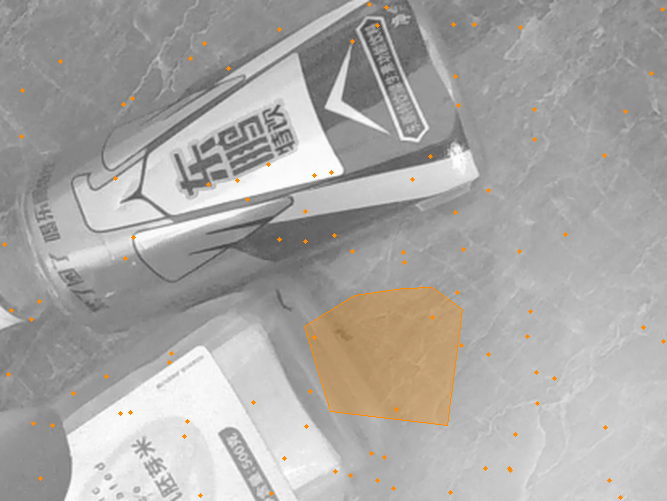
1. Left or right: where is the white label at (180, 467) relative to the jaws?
left
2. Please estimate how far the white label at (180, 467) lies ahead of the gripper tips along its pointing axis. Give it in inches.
around 2.7 inches
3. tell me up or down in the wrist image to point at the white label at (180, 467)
down
